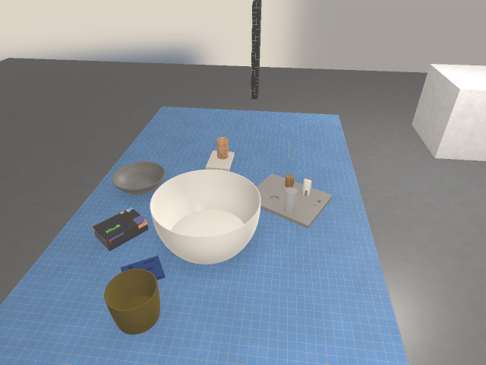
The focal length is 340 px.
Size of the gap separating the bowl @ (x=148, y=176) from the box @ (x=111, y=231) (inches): 2.4
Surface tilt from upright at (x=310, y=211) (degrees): 90
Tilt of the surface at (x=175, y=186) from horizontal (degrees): 86
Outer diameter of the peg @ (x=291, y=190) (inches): 1.2
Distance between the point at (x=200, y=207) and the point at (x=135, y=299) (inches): 11.8
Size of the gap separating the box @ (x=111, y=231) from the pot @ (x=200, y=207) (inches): 1.5
